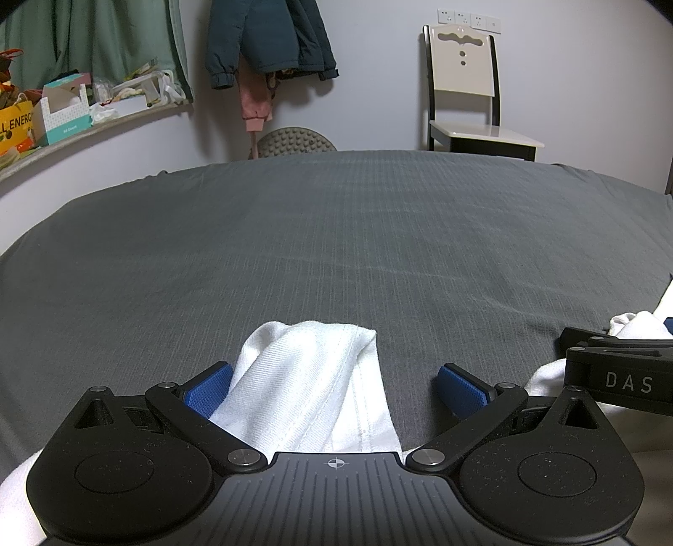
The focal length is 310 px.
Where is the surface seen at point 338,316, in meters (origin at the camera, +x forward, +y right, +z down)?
(0.183, 0.002, 0.013)

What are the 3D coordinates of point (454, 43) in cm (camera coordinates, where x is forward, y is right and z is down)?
(104.8, 55.0, -116.2)

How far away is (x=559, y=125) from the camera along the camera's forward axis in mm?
1222

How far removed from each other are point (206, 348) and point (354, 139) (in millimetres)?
1516

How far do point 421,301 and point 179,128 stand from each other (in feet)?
4.014

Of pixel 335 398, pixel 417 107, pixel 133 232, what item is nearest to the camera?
pixel 335 398

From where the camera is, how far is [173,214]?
0.333 metres

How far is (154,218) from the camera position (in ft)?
1.088

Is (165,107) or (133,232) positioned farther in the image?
(165,107)

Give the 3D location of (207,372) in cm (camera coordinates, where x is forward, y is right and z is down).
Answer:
(12.1, -5.3, 3.3)

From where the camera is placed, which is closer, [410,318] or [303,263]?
[410,318]

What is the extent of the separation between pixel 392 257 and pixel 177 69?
1.227 meters

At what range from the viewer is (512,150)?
0.979 metres

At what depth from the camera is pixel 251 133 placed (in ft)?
4.059

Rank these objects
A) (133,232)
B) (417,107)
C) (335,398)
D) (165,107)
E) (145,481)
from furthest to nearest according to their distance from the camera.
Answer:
(417,107)
(165,107)
(133,232)
(335,398)
(145,481)

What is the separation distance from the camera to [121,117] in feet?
2.144

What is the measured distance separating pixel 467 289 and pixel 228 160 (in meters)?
1.555

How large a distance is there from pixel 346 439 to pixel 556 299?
16.6cm

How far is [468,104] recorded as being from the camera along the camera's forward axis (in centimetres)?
124.5

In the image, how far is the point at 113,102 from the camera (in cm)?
66.4

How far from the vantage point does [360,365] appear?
0.138 metres

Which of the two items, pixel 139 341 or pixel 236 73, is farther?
pixel 236 73

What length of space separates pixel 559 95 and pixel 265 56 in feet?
4.848
